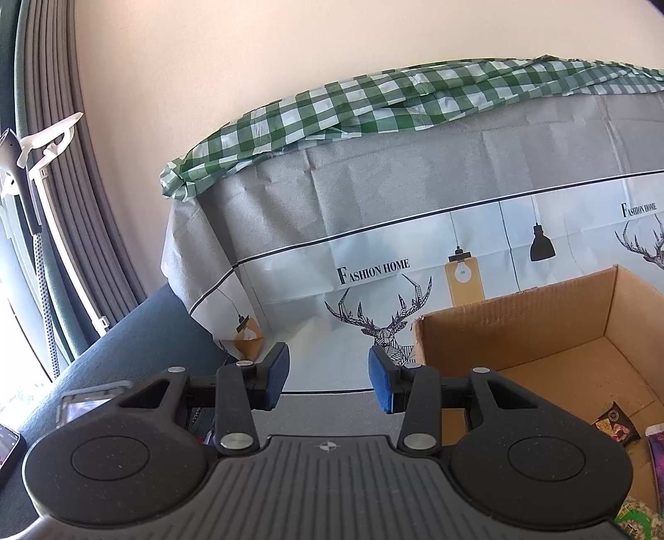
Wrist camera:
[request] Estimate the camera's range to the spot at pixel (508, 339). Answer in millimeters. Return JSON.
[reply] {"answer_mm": 303}
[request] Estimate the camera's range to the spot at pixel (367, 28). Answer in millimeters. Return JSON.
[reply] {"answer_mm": 531}
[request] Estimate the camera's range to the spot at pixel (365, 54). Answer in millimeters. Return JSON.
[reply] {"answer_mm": 556}
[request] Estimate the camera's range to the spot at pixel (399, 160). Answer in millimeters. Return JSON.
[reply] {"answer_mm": 494}
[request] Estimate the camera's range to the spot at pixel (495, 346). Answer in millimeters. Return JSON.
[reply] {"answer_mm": 309}
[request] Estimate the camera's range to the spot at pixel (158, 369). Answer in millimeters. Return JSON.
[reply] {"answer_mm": 353}
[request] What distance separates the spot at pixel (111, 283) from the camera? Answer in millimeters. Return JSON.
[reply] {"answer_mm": 764}
